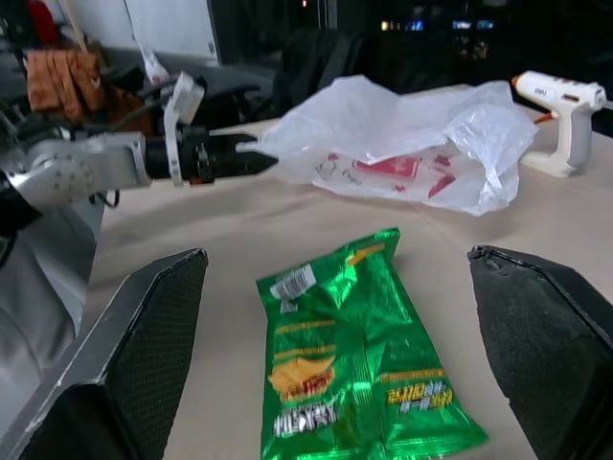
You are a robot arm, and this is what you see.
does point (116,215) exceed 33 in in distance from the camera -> no
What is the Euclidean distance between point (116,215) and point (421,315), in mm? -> approx. 416 mm
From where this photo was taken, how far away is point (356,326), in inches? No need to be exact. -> approx. 11 in
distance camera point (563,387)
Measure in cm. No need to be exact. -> approx. 6 cm
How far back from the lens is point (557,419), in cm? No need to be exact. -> approx. 7 cm
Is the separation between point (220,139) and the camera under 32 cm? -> no
